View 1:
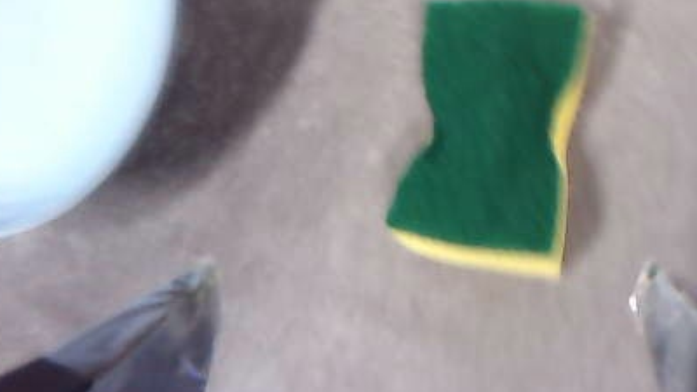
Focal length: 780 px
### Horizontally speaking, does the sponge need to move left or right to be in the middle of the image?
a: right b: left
b

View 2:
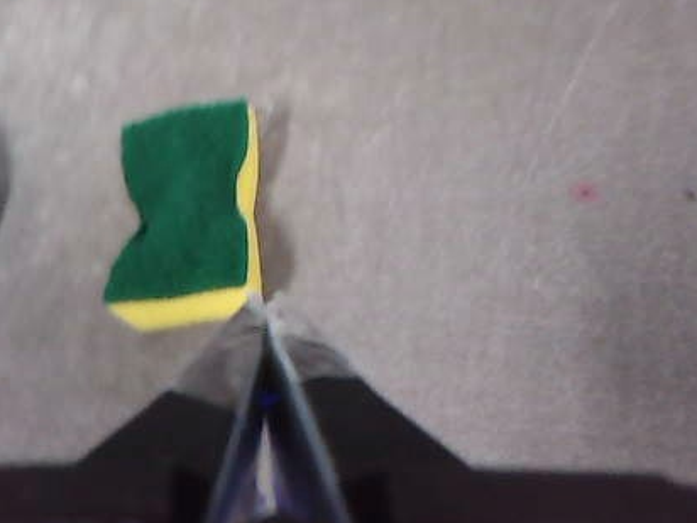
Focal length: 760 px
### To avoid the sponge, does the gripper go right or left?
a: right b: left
a

